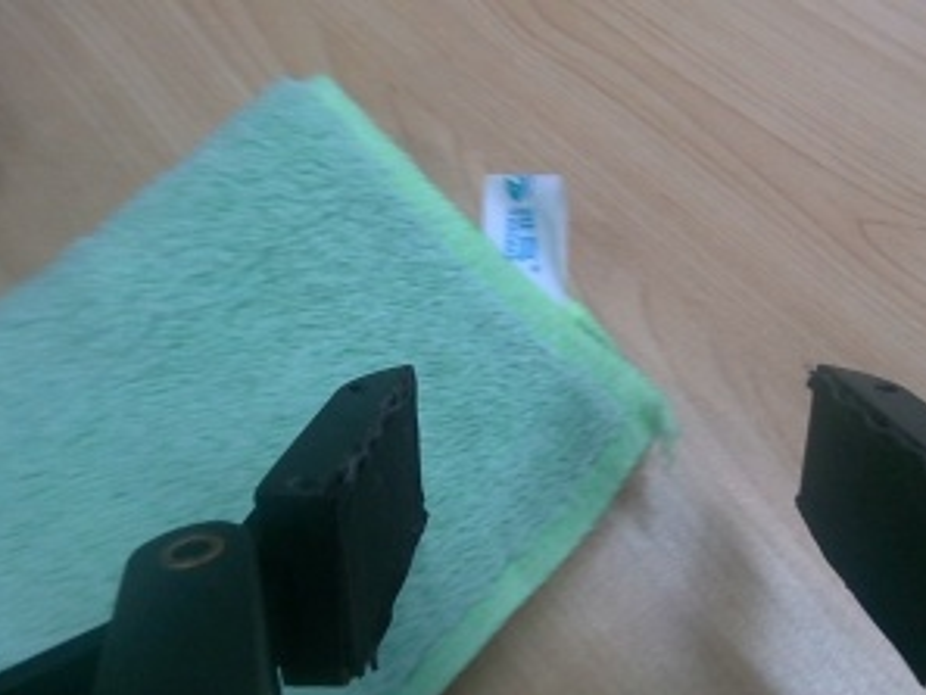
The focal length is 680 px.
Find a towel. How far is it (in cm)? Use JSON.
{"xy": [291, 272], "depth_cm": 15.9}
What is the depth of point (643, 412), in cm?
14.5
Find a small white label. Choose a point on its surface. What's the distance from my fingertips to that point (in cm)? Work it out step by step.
Where the fingertips would meet: at (607, 413), depth ≈ 11.2 cm
Small white label: at (525, 210), depth ≈ 16.8 cm
Ahead = object depth - fingertip depth = 16.8 - 11.2 = 5.6 cm
Right of the fingertips ≈ -1.6 cm
Down from the fingertips ≈ -4.7 cm
Total distance = sqrt(ahead^2 + right^2 + down^2) = sqrt(5.6^2 + (-1.6)^2 + (-4.7)^2) = 7.5 cm
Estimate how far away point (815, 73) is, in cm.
18.4
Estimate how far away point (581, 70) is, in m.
0.187
